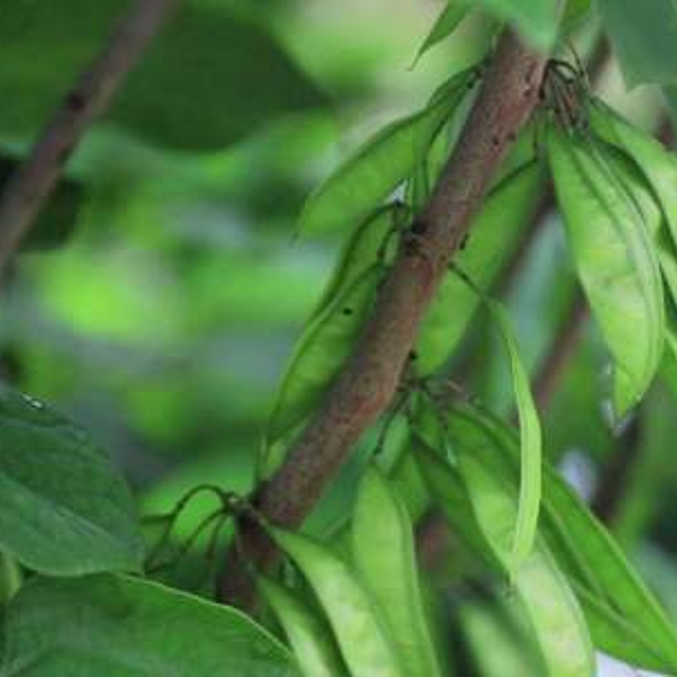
(1) What does the slender branch @ (393,315) measure across, in cm?
Solution: 1.2 cm
(2) Find the distance between the slender branch @ (393,315) and the camera. Use cm.
Solution: 85.5 cm
